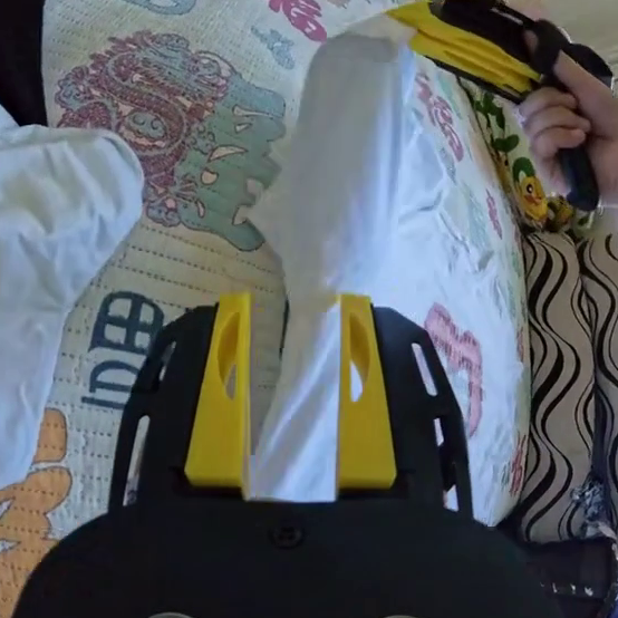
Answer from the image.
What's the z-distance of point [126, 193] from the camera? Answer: It's roughly 0.120 meters from the lens.
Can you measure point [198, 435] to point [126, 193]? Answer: They're about 0.112 meters apart.
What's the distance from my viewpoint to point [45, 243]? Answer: It's 0.095 meters away.
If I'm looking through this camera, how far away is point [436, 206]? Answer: The depth is 0.413 meters.
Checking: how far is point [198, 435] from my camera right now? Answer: It's roughly 0.069 meters from the lens.
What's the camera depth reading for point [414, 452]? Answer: It's 0.068 meters away.
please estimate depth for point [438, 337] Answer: It's roughly 0.367 meters from the lens.
